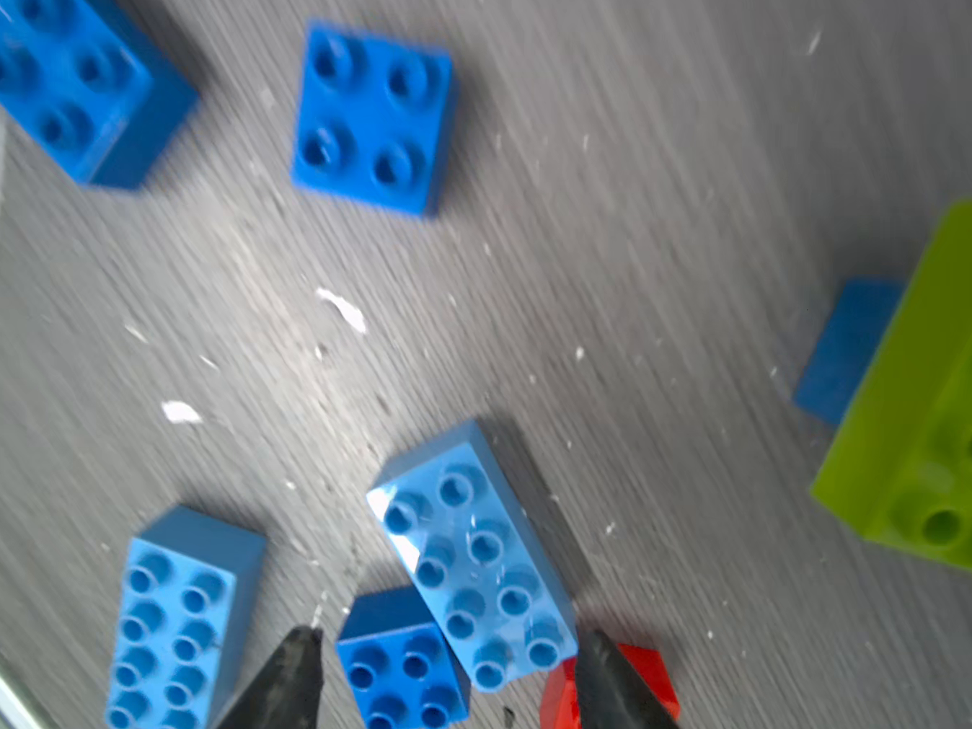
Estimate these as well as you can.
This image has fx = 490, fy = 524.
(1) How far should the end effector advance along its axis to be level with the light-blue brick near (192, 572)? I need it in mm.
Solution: approx. 35 millimetres
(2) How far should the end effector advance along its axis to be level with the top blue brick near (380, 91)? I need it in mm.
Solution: approx. 53 millimetres
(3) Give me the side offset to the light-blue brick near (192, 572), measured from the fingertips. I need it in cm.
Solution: left by 7.9 centimetres
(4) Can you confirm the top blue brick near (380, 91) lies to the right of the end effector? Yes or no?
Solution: no
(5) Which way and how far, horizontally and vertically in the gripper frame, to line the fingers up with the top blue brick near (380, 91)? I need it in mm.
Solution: left by 20 millimetres, then up by 92 millimetres
